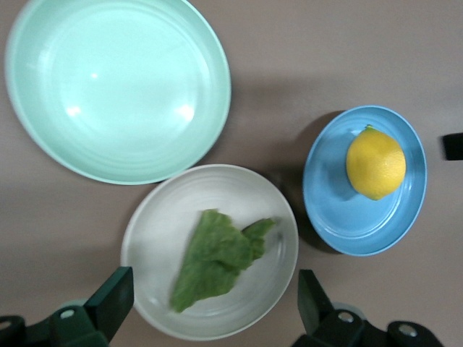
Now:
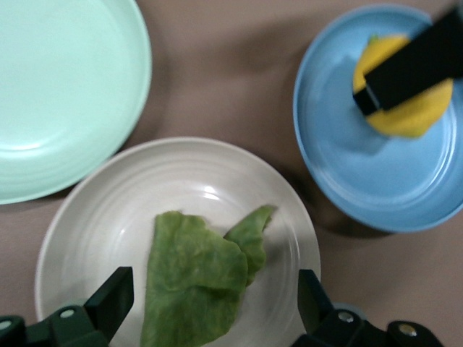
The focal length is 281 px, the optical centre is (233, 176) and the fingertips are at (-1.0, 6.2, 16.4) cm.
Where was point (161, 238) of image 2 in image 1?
[204, 226]
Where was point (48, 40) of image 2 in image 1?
[160, 72]
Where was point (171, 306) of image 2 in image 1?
[201, 269]
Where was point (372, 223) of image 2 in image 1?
[331, 243]
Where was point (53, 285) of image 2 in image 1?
[135, 240]
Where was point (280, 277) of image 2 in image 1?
[267, 266]
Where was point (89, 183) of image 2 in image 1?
[169, 182]
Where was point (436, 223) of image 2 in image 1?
[369, 254]
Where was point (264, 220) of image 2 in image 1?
[268, 228]
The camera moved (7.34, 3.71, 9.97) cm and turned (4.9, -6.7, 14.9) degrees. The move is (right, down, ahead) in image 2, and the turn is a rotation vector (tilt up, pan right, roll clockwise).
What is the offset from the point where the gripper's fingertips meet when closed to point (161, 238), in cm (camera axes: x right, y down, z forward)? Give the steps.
In image 1: (204, 226)
Lens distortion: small
With the camera's turn undone = (204, 226) rotated by (-4.9, 6.7, -14.9) degrees = (254, 252)
Disparity in x = 254 − 161 = 93 px
Pixels from centre = 254 − 233 = 21 px
Depth = (focal length × move right − pixels from centre × move ahead) ÷ disparity = (281 × 7.34 − 21 × 9.97) ÷ 93 = (2062.54 − 209.37) ÷ 93 = 1853.17 ÷ 93 = 19.9 cm
Right of the camera = (x − centre x) × depth ÷ focal length = (161 − 233) × 19.9 ÷ 281 = -5.1 cm
Down from the camera = (y − centre y) × depth ÷ focal length = (238 − 176) × 19.9 ÷ 281 = 4.4 cm
Offset = (right, down, depth) − fingertips = (-5.1, 4.4, 19.9) − (-1.0, 6.2, 16.4) = (-4.1, -1.8, 3.5) cm
Between the fingers? no
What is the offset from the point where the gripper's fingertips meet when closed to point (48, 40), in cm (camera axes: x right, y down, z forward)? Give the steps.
In image 1: (160, 72)
Lens distortion: small
With the camera's turn undone = (160, 72) rotated by (-4.9, 6.7, -14.9) degrees = (175, 117)
Disparity in x = 175 − 48 = 127 px
Pixels from centre = 175 − 233 = -58 px
Depth = (focal length × move right − pixels from centre × move ahead) ÷ disparity = (281 × 7.34 − (-58) × 9.97) ÷ 127 = (2062.54 − (-578.26)) ÷ 127 = 2640.8 ÷ 127 = 20.8 cm
Right of the camera ≈ -13.8 cm
Down from the camera ≈ -10.2 cm
Offset = (right, down, depth) − fingertips = (-13.8, -10.2, 20.8) − (-1.0, 6.2, 16.4) = (-12.8, -16.4, 4.4) cm
Between the fingers? no
